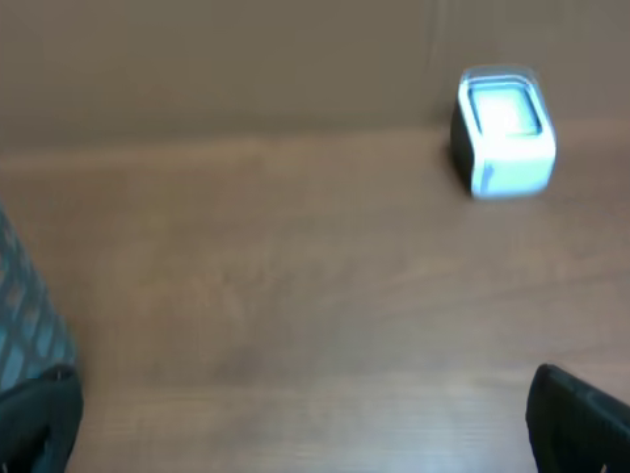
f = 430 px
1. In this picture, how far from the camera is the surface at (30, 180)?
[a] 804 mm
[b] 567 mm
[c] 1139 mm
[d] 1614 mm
[b] 567 mm
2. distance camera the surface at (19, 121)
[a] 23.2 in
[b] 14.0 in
[a] 23.2 in
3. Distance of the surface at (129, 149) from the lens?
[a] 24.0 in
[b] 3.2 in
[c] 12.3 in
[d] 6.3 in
[a] 24.0 in
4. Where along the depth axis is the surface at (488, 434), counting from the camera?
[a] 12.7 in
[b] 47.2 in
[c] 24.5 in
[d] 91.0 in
[a] 12.7 in
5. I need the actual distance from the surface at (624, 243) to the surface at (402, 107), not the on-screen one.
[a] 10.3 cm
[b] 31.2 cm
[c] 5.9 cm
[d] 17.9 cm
[b] 31.2 cm
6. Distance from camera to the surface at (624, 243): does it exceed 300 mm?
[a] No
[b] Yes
[b] Yes
